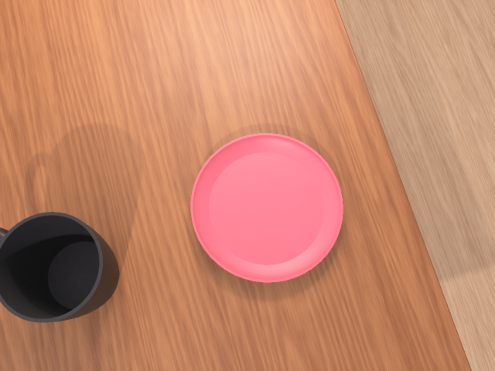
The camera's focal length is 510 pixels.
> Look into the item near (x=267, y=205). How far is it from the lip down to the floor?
1.1 cm
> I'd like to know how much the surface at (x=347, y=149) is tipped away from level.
0 deg
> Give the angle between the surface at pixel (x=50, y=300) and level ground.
81 deg
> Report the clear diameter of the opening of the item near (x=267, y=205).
16.1 cm
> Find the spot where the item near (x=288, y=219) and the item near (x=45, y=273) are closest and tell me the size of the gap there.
8.6 cm
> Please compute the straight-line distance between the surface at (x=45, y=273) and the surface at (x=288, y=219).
26.5 cm
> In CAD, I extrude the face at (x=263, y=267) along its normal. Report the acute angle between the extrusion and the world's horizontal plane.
67 deg
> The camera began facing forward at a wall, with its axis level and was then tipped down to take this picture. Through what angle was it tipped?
75 deg
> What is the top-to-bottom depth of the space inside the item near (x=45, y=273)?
10.5 cm
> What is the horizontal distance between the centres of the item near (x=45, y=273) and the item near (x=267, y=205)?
21.0 cm
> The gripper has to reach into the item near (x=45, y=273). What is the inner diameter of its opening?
8.9 cm
